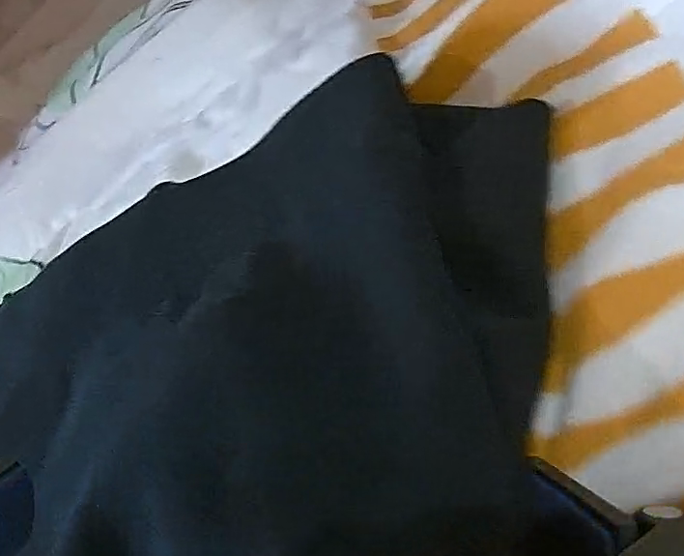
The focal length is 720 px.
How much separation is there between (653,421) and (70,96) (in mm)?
705

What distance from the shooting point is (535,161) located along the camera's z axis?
16.3 cm

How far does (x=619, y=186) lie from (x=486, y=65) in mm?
76

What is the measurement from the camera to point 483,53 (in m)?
0.21

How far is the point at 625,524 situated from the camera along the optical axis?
0.09 m

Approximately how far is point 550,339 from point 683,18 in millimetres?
97

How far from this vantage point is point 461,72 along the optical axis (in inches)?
8.52

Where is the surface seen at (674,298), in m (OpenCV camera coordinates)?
(0.062, 0.003, 0.123)

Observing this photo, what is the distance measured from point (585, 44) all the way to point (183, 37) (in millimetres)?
358

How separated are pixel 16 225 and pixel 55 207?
0.05 m

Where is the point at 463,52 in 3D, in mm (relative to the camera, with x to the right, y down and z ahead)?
(39, -70, 217)

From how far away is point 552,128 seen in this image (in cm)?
17.4

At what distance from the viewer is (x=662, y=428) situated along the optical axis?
0.11 m

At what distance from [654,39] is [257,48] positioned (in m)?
0.28

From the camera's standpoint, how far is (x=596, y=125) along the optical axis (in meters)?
0.17

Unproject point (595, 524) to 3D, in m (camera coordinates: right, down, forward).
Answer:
(0.037, 0.035, 0.096)

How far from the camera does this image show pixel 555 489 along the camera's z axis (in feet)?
0.34

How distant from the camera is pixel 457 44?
0.721 feet
